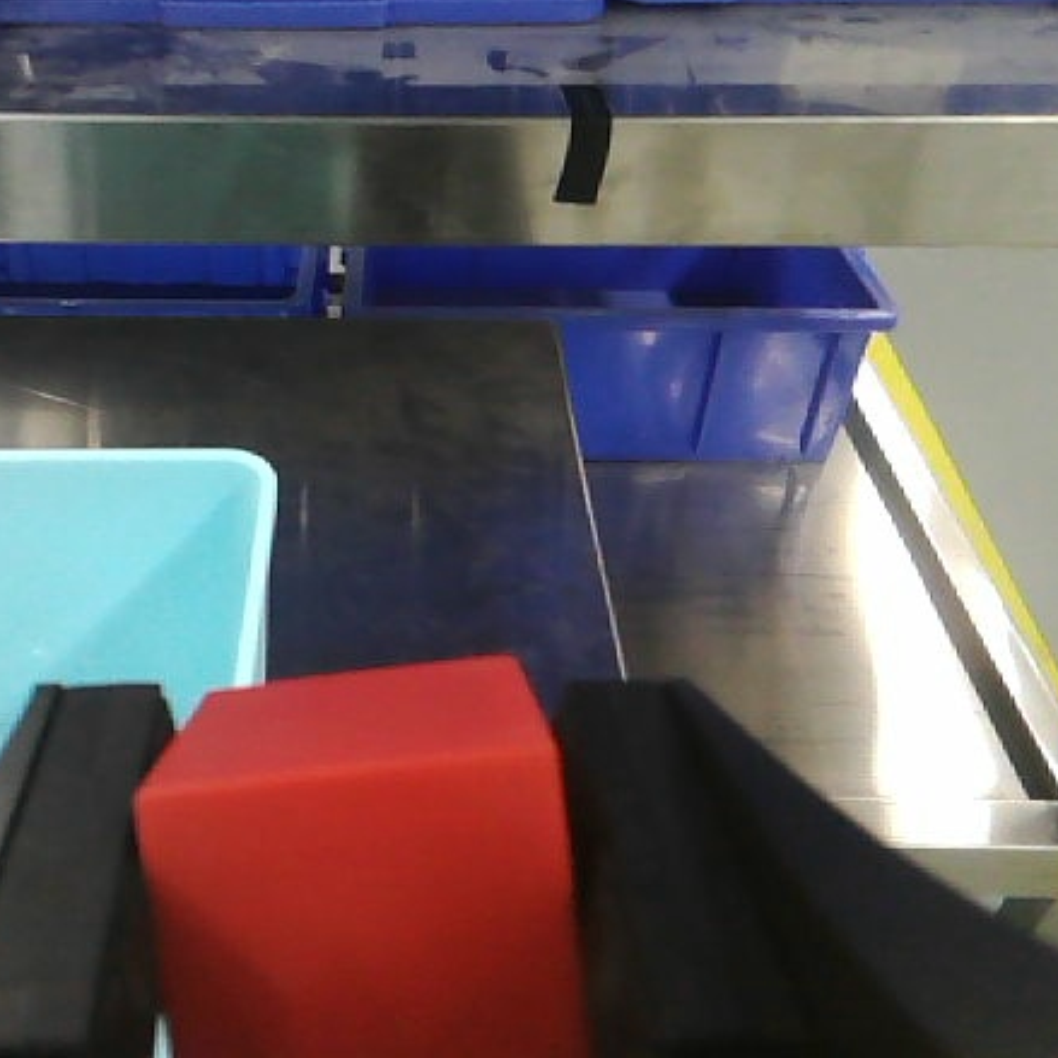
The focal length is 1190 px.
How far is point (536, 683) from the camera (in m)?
0.392
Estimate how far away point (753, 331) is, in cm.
105.1
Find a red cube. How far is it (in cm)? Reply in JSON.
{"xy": [353, 830], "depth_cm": 9.2}
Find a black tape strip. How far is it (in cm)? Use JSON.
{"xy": [589, 143], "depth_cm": 50.2}
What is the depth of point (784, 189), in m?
0.511
